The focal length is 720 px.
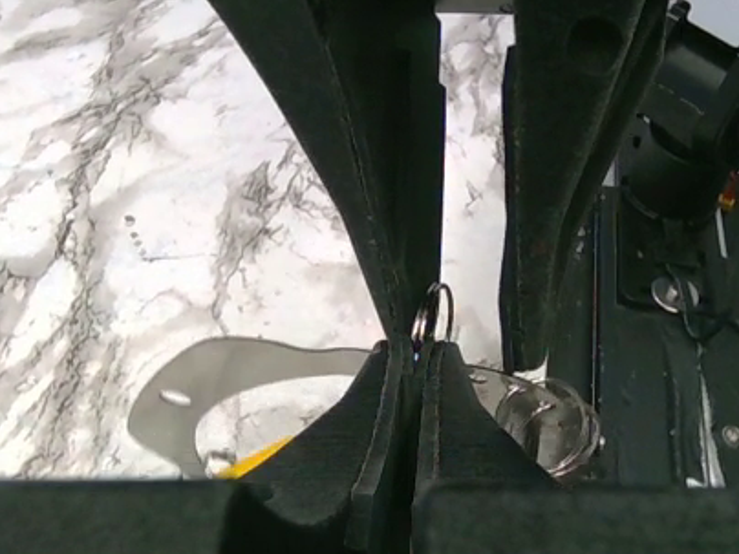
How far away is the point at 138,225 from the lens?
475 mm

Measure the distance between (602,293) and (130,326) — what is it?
11.27 inches

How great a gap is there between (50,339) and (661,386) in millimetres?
348

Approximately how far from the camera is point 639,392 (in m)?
0.403

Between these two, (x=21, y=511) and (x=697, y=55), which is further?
(x=697, y=55)

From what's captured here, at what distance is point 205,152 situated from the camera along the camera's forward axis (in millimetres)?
520

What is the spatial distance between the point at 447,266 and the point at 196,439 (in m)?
0.183

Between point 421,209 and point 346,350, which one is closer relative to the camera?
point 421,209

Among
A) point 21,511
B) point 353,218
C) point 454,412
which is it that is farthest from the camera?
point 353,218

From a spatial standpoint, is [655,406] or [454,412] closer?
[454,412]

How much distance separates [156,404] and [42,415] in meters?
0.056

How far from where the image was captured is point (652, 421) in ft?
1.281

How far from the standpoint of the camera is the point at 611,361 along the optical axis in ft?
1.365

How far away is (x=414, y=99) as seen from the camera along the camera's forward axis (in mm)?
145

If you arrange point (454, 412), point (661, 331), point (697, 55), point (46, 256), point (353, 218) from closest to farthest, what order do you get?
point (454, 412)
point (353, 218)
point (697, 55)
point (661, 331)
point (46, 256)

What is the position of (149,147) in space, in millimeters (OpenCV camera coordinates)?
(-153, -91, 522)

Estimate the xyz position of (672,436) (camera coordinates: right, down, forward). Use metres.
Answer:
(0.169, 0.089, 0.385)

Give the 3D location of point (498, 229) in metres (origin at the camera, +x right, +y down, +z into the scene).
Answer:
(0.088, -0.032, 0.480)

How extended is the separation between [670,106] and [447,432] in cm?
36.9

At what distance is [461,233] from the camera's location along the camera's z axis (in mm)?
477

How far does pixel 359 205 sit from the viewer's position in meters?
0.130

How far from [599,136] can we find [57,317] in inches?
14.93

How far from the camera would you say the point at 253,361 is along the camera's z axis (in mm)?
412
